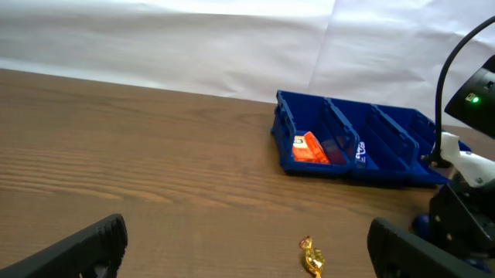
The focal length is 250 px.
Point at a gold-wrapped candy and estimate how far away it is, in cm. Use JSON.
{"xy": [313, 261], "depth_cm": 26.6}
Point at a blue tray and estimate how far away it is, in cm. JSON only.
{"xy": [394, 130], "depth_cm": 41.6}
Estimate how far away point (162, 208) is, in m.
0.304
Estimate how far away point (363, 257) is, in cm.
29.0
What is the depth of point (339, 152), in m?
0.394
